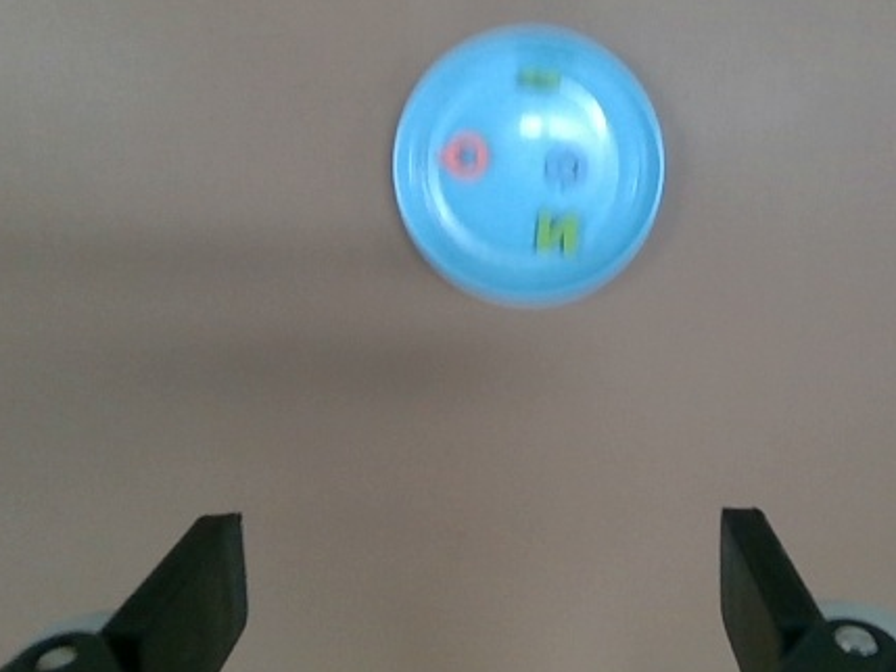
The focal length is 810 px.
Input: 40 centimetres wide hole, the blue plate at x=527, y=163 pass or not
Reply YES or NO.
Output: YES
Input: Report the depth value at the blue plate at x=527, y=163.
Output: Roughly 61.0 centimetres
